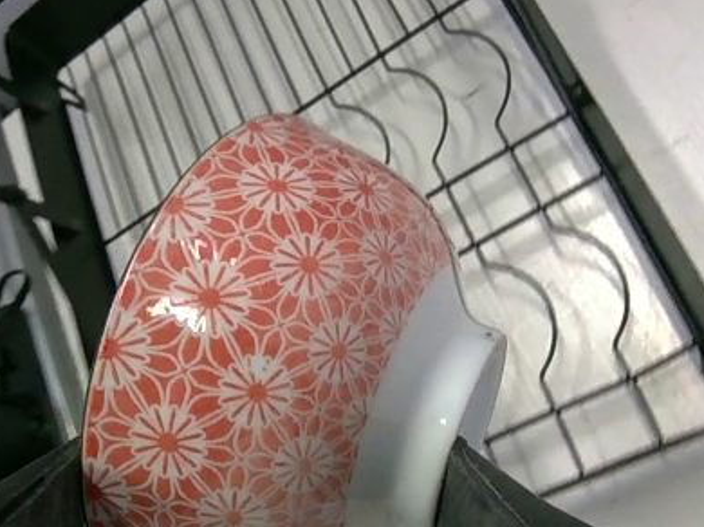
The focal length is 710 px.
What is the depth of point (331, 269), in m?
0.123
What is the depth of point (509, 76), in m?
0.364
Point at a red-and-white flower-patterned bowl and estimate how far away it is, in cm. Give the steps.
Location: (296, 363)
Edges: (117, 297), (441, 472)
Size in pixels = sqrt((441 - 117)**2 + (472 - 297)**2) = 368 px
Real size ~ 6.8 cm
Distance = focal length * real size / size in pixels = 710 * 6.8 / 368 = 13.1 cm
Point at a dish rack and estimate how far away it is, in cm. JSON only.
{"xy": [412, 44], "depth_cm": 39.0}
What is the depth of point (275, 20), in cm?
43.5
